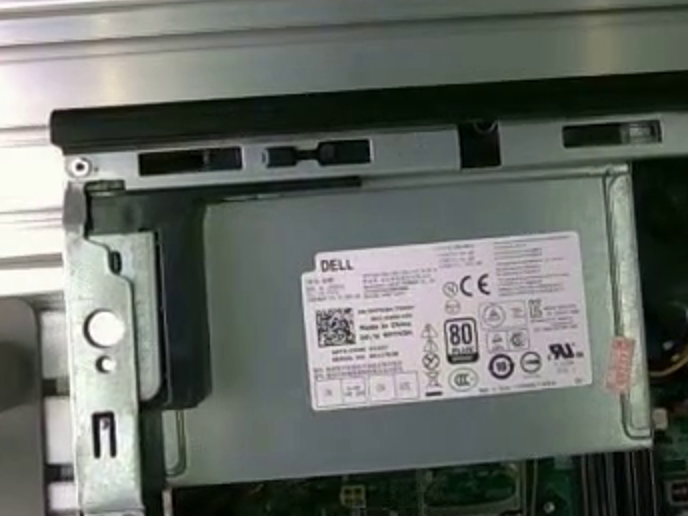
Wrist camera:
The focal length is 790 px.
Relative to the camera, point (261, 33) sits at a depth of fifteen inches.
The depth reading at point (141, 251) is eight inches.
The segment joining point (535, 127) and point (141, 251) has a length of four inches.
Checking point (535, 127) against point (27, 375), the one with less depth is point (535, 127).
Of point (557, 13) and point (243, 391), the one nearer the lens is point (243, 391).
